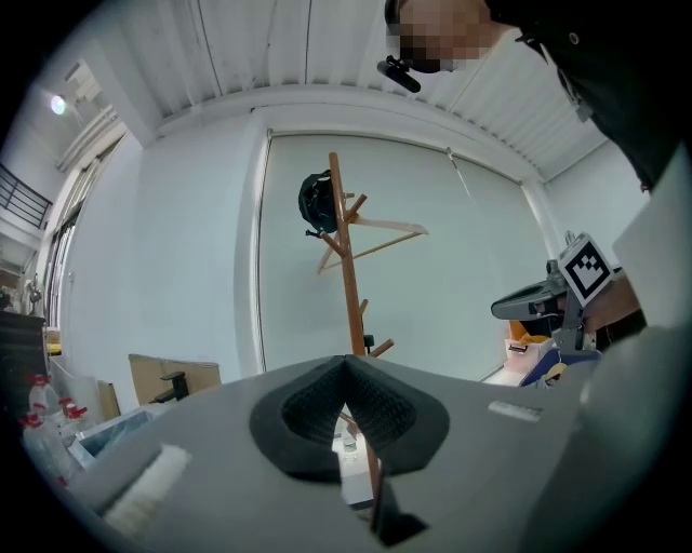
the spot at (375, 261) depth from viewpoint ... 90.9 cm
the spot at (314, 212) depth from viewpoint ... 47.9 cm
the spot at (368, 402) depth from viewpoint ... 7.8 cm
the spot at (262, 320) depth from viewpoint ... 74.2 cm
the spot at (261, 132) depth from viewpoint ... 85.5 cm
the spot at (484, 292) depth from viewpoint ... 101.9 cm
